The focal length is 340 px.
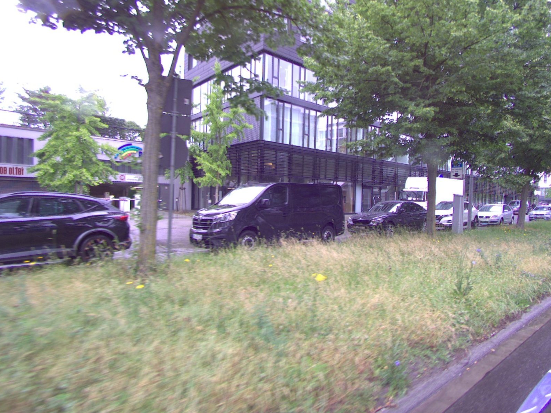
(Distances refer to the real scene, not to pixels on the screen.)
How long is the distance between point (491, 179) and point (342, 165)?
492 inches

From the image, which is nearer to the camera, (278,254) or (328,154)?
(278,254)

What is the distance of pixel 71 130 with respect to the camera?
16.9 metres

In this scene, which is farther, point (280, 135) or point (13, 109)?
point (13, 109)

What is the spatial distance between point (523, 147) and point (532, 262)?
40.9 ft

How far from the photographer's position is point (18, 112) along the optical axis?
1091 inches

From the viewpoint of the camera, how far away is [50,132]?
68.6ft

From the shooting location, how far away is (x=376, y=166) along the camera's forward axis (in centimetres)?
3509

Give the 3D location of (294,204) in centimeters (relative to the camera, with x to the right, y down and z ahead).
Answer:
(56, -5, 980)

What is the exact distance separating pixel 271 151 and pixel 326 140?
798 centimetres

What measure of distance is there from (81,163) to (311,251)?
592 inches

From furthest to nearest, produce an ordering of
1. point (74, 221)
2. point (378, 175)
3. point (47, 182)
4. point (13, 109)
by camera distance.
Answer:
1. point (378, 175)
2. point (13, 109)
3. point (47, 182)
4. point (74, 221)

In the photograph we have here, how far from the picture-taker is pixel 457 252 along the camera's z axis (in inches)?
295

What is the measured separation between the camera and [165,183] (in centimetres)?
2986

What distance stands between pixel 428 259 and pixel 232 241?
165 inches

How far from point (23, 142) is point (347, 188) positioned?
2463 centimetres

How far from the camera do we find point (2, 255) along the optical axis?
617 centimetres

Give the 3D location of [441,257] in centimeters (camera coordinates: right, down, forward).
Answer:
(347, 102, 705)

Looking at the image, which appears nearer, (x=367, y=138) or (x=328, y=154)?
(x=367, y=138)

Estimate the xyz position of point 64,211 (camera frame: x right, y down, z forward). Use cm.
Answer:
(-421, 10, 698)

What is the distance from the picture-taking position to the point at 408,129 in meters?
8.17

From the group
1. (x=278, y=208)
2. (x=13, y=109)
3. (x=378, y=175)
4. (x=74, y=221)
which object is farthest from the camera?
(x=378, y=175)

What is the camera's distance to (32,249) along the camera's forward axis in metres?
6.51
